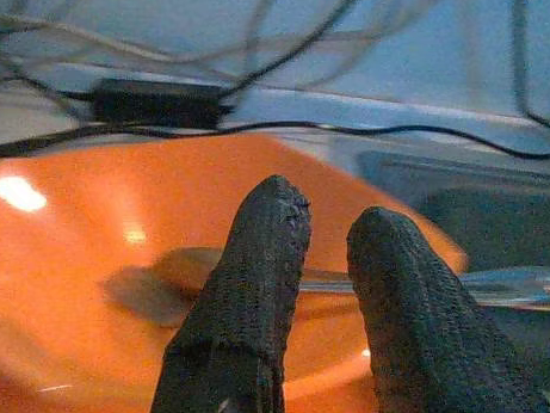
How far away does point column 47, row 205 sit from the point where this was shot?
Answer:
Estimated at 8.8 inches.
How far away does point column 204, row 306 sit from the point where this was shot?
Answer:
Estimated at 2.7 inches.
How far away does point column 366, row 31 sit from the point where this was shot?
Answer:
Estimated at 19.0 inches.
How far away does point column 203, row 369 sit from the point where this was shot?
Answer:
Estimated at 2.4 inches.
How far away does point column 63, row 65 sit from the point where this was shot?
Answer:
Estimated at 20.3 inches.
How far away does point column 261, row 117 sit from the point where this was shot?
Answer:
Estimated at 20.6 inches.
